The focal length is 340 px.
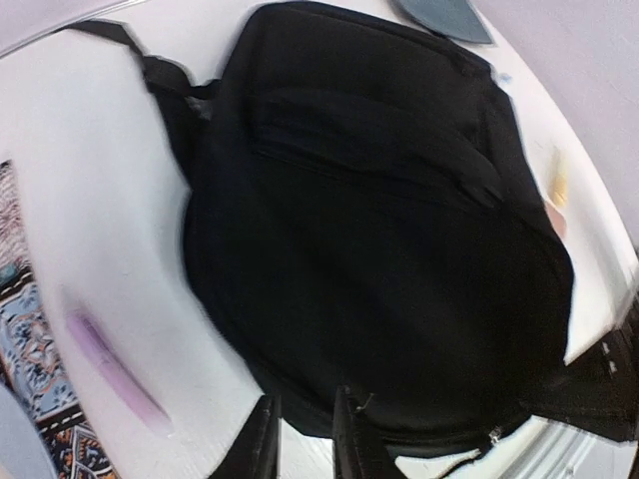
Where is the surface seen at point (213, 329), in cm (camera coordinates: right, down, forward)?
(-8.8, 6.2, 24.4)

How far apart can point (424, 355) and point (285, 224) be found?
15.0cm

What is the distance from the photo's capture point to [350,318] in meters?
0.243

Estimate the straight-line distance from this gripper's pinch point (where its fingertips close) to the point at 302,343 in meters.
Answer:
0.139

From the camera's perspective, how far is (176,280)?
25.1 centimetres

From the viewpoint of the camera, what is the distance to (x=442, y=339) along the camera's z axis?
255mm

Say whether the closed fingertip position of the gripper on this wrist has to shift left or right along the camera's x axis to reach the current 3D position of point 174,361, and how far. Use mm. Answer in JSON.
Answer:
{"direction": "left", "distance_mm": 120}

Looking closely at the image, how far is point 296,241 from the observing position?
252 millimetres

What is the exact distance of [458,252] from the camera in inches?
11.12

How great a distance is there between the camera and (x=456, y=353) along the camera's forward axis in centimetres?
25.4

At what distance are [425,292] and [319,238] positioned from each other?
9.7 cm

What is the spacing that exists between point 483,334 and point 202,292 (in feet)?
0.768

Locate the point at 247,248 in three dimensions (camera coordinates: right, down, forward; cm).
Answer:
(-5.9, 0.0, 24.4)

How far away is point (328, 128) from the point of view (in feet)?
0.903

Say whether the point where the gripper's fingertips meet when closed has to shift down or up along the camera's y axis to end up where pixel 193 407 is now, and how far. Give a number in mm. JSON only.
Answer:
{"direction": "down", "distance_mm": 69}

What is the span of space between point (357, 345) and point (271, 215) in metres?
0.118

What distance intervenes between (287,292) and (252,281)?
1.04 inches

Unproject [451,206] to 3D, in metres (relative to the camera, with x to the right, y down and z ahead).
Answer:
(0.116, -0.041, 0.298)

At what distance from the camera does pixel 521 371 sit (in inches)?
10.06

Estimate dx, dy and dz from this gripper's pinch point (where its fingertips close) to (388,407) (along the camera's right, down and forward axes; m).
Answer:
(0.044, 0.063, 0.133)

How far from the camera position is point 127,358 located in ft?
0.740

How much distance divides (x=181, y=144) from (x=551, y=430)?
469mm
